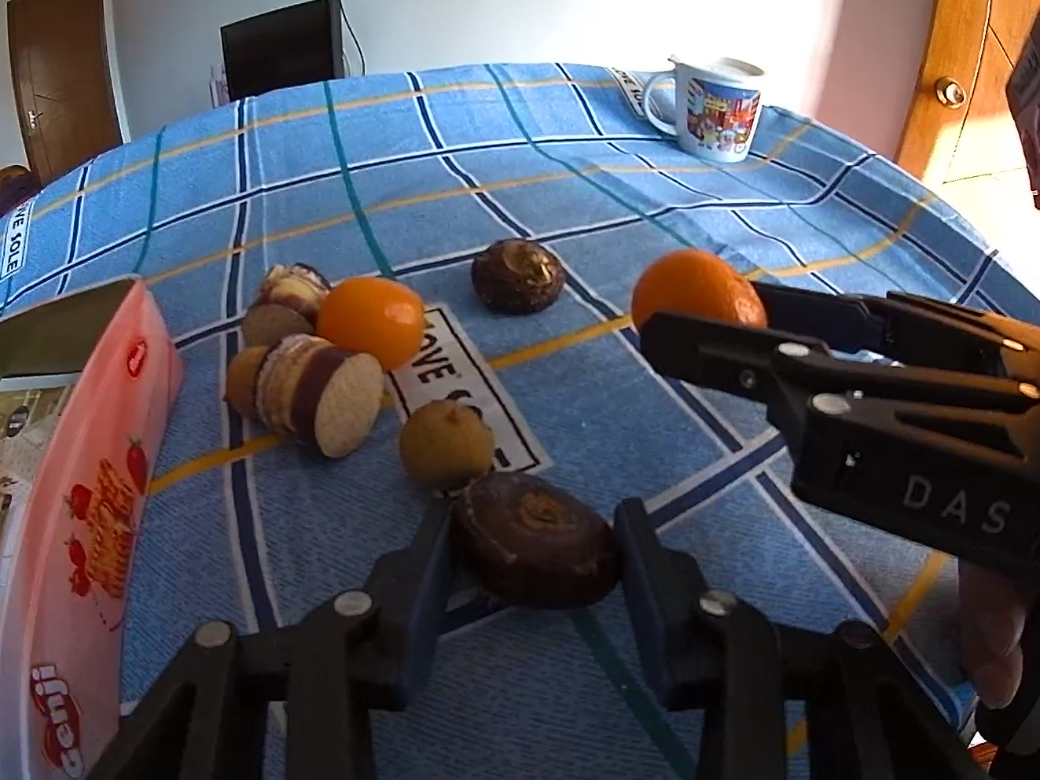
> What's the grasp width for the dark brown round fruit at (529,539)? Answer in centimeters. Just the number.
4.2
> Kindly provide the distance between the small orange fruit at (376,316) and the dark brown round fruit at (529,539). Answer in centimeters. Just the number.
9.4
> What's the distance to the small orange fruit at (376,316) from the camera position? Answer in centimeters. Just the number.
15.5
